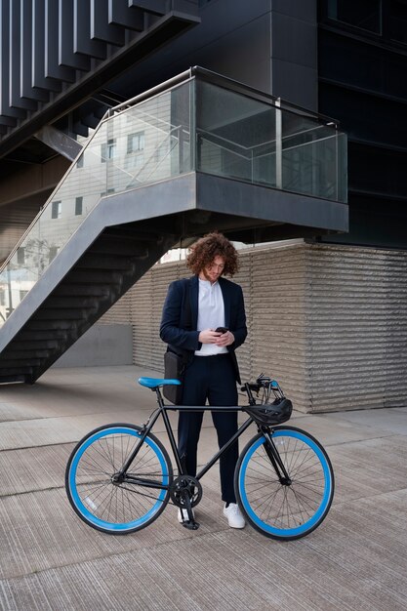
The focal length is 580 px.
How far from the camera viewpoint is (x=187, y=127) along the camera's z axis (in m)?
6.32

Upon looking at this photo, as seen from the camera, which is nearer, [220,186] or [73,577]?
[73,577]

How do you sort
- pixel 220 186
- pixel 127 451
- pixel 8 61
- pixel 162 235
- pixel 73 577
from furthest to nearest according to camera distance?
pixel 8 61, pixel 162 235, pixel 220 186, pixel 127 451, pixel 73 577

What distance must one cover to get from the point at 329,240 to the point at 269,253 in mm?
924

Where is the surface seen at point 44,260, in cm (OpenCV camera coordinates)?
(-230, -66, 834)

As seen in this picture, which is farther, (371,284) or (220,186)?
(371,284)

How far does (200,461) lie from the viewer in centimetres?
556

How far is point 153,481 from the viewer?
3.65m

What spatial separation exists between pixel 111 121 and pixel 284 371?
4.31 metres

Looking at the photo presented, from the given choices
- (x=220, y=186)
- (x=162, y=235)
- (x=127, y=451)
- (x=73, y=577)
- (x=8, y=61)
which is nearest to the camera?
(x=73, y=577)

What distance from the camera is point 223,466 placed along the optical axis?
389 centimetres

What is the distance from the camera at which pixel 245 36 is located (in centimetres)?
913

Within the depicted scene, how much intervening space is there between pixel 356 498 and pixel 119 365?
32.3 feet

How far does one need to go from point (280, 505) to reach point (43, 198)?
14521 mm

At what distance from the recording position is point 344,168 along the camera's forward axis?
7.83m

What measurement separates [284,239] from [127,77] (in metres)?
6.00

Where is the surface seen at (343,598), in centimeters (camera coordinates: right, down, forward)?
(72, 151, 298)

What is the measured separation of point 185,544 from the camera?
3615mm

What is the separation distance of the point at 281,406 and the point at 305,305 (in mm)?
4815

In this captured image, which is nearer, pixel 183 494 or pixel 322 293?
pixel 183 494

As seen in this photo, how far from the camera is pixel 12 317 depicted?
29.2ft

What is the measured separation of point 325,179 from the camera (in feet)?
24.7

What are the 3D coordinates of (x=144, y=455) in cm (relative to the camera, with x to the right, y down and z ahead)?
(-37, 95, 367)
